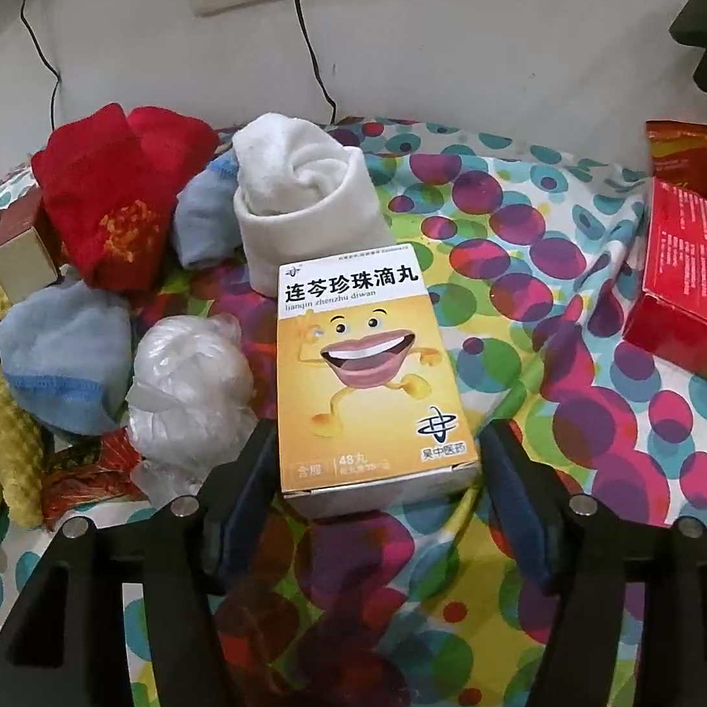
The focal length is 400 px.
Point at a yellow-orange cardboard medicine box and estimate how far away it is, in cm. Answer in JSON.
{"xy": [374, 425], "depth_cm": 9.8}
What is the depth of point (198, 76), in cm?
27.5
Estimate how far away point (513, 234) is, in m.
0.186
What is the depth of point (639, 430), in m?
0.118
